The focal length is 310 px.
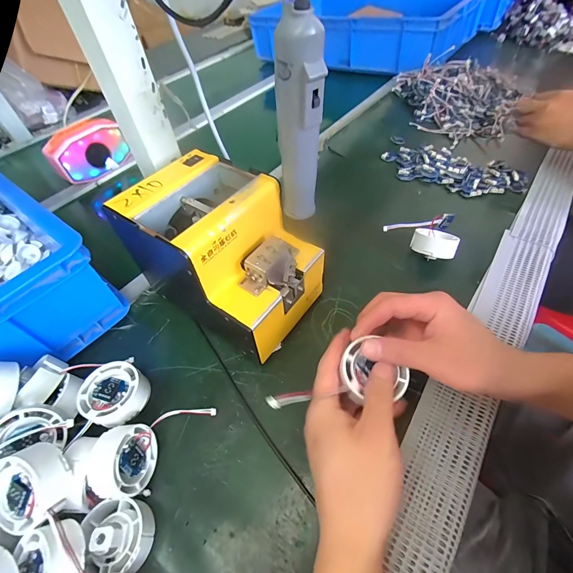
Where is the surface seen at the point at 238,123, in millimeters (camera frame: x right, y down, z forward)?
(-129, -440, 823)

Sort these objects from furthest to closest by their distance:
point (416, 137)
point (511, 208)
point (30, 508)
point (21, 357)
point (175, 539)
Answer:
point (416, 137) > point (511, 208) > point (21, 357) > point (175, 539) > point (30, 508)

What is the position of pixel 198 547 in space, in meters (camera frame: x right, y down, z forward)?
(-0.070, 0.207, 0.242)

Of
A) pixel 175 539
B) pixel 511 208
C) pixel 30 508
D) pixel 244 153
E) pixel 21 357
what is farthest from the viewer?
pixel 244 153

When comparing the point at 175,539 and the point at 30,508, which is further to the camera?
the point at 175,539

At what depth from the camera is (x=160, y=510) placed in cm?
26.3

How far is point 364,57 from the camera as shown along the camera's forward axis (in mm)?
824

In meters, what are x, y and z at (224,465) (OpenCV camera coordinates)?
(-0.056, 0.163, 0.278)

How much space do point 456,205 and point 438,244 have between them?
0.167 meters

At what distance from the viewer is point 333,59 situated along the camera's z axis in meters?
0.867

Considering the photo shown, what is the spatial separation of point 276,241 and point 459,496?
0.270m

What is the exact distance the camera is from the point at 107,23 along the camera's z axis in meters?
0.266

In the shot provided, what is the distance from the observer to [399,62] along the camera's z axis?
783mm

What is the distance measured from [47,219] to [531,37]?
1337mm

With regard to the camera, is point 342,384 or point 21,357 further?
point 21,357

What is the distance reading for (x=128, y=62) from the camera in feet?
0.951

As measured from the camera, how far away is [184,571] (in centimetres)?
23.5

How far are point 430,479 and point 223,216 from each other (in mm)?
288

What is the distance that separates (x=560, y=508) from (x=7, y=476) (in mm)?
539

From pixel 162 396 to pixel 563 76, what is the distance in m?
1.423

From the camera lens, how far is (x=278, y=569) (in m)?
0.229

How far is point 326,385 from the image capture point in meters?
0.239

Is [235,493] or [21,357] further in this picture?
[21,357]
